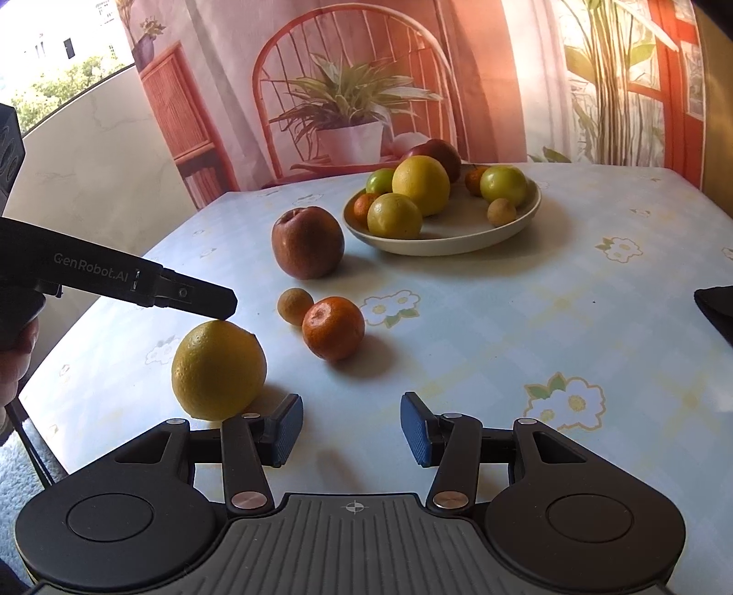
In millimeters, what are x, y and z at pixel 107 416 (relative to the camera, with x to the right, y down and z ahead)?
(-209, 83, 229)

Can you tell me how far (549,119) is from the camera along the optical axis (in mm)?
439

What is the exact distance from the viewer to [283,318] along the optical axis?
24.9 centimetres

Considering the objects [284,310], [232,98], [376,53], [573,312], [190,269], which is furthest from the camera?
[232,98]

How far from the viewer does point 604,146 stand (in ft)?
1.375

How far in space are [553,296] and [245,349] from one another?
0.651 feet

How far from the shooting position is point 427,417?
102 mm

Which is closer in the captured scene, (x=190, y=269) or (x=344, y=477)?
(x=344, y=477)

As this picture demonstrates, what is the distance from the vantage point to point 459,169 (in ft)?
1.107

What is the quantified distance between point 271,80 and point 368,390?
653mm

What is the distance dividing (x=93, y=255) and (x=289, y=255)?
7.02 inches

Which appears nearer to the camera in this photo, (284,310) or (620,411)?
(620,411)

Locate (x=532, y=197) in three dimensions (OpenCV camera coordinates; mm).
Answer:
(170, -115, 275)

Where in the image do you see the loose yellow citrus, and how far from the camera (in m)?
[219, 369], 0.172 m

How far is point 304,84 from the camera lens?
0.540m

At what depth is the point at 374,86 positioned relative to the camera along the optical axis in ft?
1.648

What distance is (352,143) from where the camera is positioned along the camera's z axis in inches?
23.64

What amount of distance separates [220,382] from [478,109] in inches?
22.73
